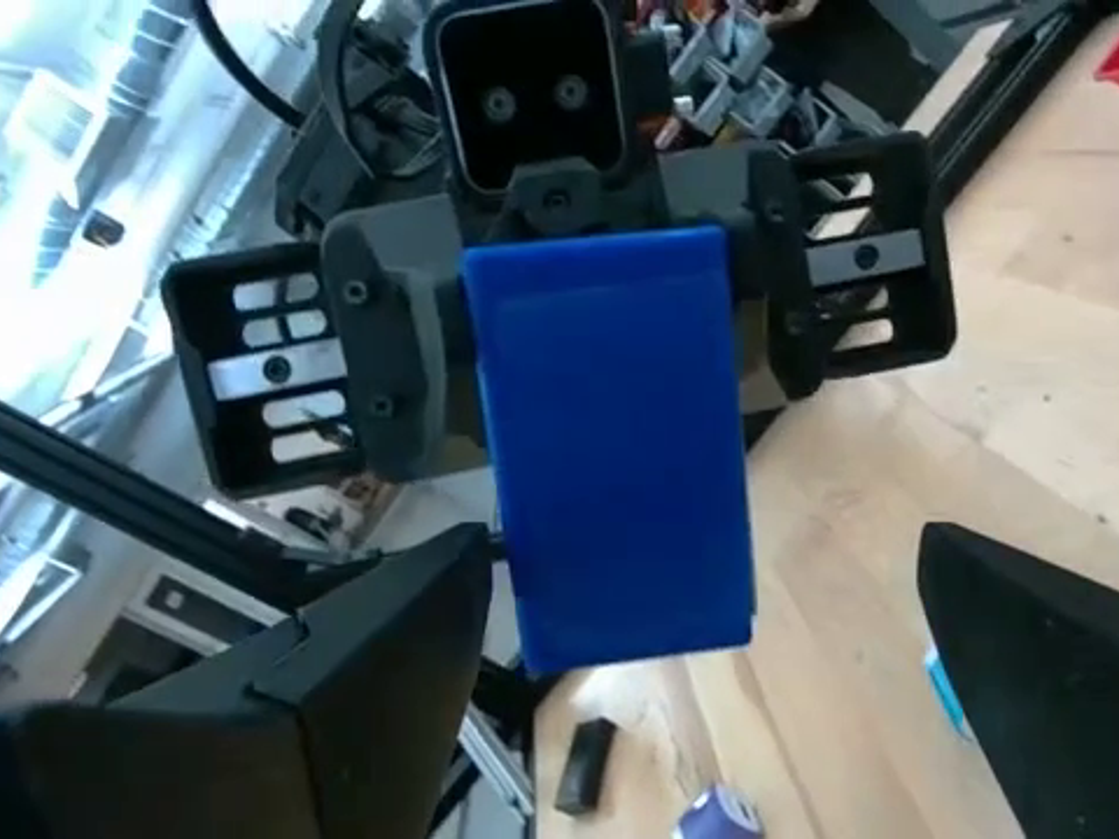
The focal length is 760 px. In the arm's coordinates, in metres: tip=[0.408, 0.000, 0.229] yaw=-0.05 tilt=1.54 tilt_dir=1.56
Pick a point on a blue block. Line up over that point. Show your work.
Blue block: at (609, 443)
Going straight down, the gripper lands at: (703, 556)
Offset right in the image ≈ 0.005 m (measured parallel to the ground, though from here the point appears left of the landing spot)
Offset up in the image ≈ 0.006 m
Image right, in the arm's axes = (cos(yaw), sin(yaw)) = (cos(-0.05), sin(-0.05)) = (0.999, -0.050)
Image up, in the arm's axes = (-sin(yaw), cos(yaw)) = (0.050, 0.999)
Move = offset right × image right + offset up × image up = 0.005 × (0.999, -0.050) + 0.006 × (0.050, 0.999) = (0.005, 0.006) m
New position = tip + move = (0.408, 0.000) + (0.005, 0.006) = (0.413, 0.006) m
Distance to move = √(0.005² + 0.006²) = 0.008 m
Lined up already (within 0.02 m)? 0.008 < 0.02, so yes
